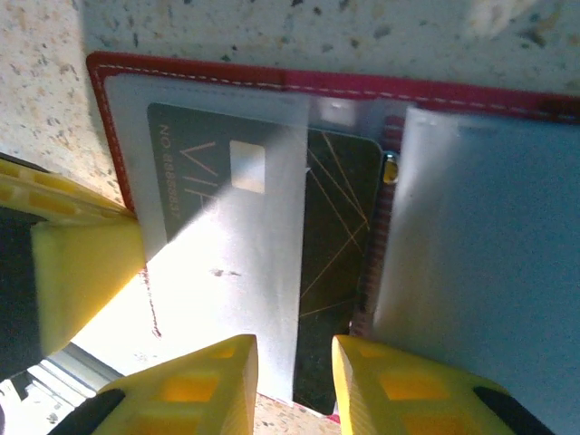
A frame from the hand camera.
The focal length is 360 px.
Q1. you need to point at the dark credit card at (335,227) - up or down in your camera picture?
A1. To line up on the dark credit card at (335,227), the camera view shows the gripper should go up.

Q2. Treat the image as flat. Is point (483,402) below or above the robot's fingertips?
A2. In the image, point (483,402) is below the robot's fingertips.

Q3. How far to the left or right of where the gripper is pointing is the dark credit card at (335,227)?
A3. The off-center distance of the dark credit card at (335,227) from the gripper centerline is 0.008 metres right.

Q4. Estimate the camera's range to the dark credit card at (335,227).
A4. Seen from the camera, the dark credit card at (335,227) lies at a depth of 0.076 metres.

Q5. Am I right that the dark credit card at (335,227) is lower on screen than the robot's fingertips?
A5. No.

